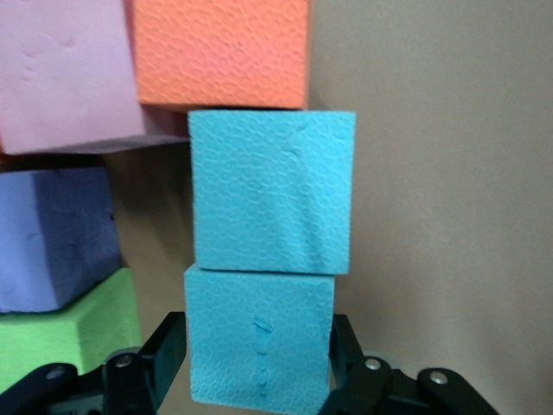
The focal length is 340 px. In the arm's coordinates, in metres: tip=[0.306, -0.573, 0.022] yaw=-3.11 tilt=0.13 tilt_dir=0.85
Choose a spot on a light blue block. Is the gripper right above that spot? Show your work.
Light blue block: at (260, 347)
Where the gripper would land: (258, 337)
Offset right in the picture ~ 0.006 m
Offset up in the picture ~ 0.012 m (measured in the arm's xy plane; from this camera angle, the point appears below the landing spot)
Picture right, in the arm's axes = (cos(yaw), sin(yaw)) = (cos(-3.11), sin(-3.11)) = (-1.000, -0.032)
Picture up, in the arm's axes = (-sin(yaw), cos(yaw)) = (0.032, -1.000)
Move = offset right * picture right + offset up * picture up = 0.006 * (-1.000, -0.032) + 0.012 * (0.032, -1.000) = (-0.006, -0.012) m
Target = tip + move = (0.306, -0.573) + (-0.006, -0.012) = (0.300, -0.585) m
Distance to move = sqrt((-0.006)**2 + (-0.012)**2) = 0.013 m
Lined up (within 0.02 m)? 0.013 < 0.02, so yes
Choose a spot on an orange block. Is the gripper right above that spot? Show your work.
Orange block: at (220, 52)
Where the gripper would land: (258, 337)
Offset right in the picture ~ -0.004 m
Offset up in the picture ~ 0.123 m
Picture right, in the arm's axes = (cos(yaw), sin(yaw)) = (cos(-3.11), sin(-3.11)) = (-1.000, -0.032)
Picture up, in the arm's axes = (-sin(yaw), cos(yaw)) = (0.032, -1.000)
Move = offset right * picture right + offset up * picture up = -0.004 * (-1.000, -0.032) + 0.123 * (0.032, -1.000) = (0.008, -0.123) m
Target = tip + move = (0.306, -0.573) + (0.008, -0.123) = (0.314, -0.696) m
Distance to move = sqrt(0.008**2 + (-0.123)**2) = 0.123 m
Lined up (within 0.02 m)? 0.123 >= 0.02, so no
